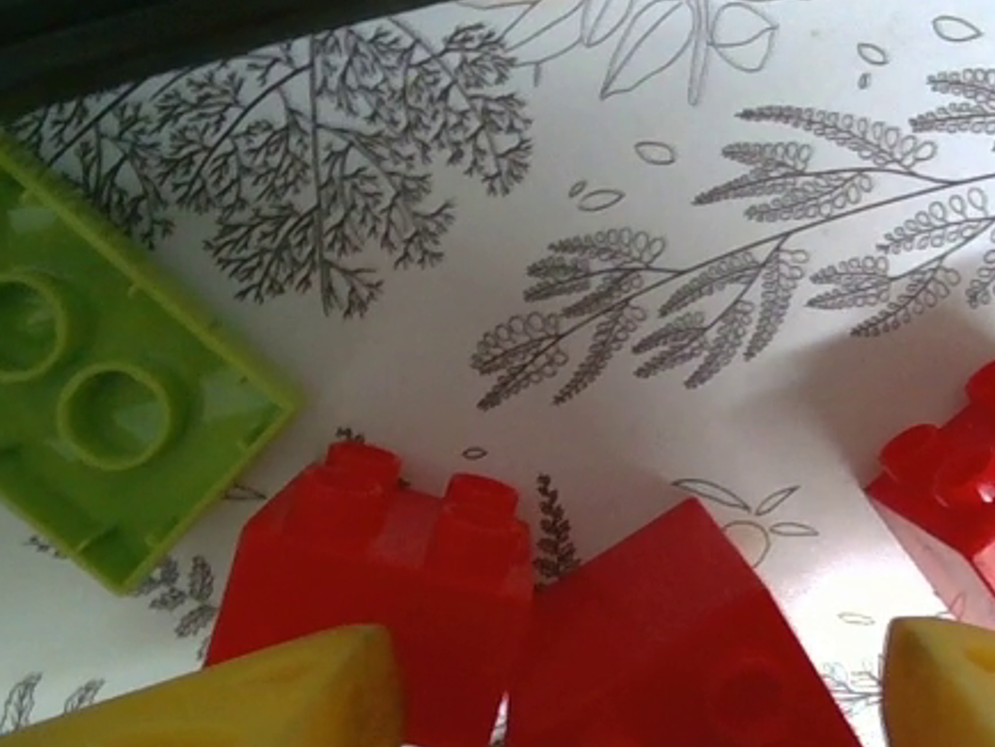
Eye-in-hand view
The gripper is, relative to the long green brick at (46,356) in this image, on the right.
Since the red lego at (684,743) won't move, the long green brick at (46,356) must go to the right in the image to meet it.
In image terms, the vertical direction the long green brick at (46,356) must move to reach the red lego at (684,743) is down.
